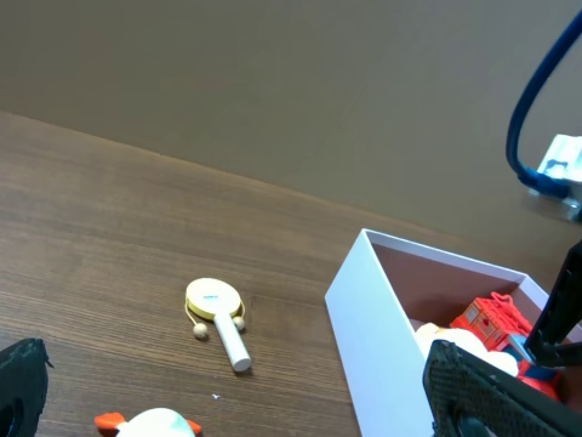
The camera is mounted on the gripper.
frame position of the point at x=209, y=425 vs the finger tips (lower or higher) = lower
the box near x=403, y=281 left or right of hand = right
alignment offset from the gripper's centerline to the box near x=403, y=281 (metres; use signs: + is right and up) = 0.16, -0.16
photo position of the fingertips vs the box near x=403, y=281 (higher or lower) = lower
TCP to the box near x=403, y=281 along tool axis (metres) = 0.26
